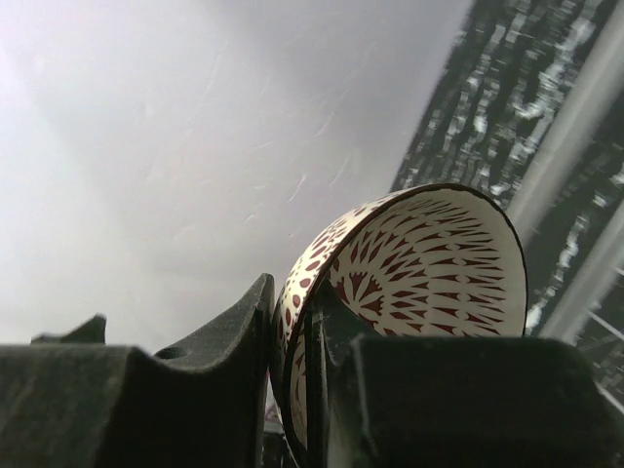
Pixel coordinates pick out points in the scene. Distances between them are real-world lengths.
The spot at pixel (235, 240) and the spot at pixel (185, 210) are 10.5 centimeters apart.
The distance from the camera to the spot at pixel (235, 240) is 72.4 centimeters.
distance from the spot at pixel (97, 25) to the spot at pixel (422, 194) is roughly 60.2 centimeters
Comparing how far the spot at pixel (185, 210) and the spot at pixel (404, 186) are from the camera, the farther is the spot at pixel (185, 210).
